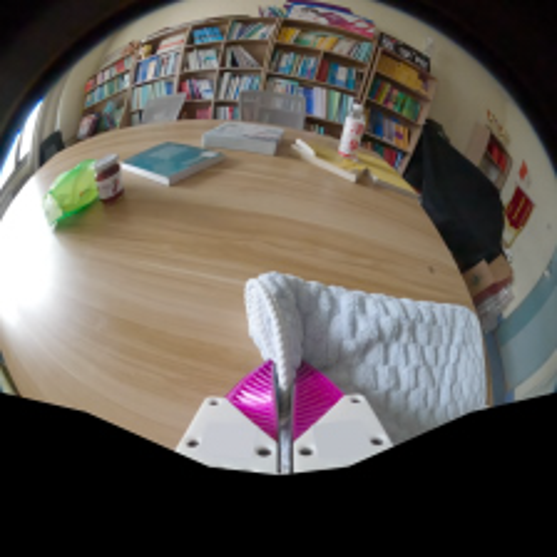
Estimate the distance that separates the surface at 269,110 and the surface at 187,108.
97.7 centimetres
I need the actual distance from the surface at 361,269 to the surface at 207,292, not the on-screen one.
21.1 centimetres
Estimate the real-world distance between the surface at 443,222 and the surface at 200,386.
186.7 centimetres
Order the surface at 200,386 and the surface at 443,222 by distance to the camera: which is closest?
the surface at 200,386
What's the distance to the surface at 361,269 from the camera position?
29.8 centimetres
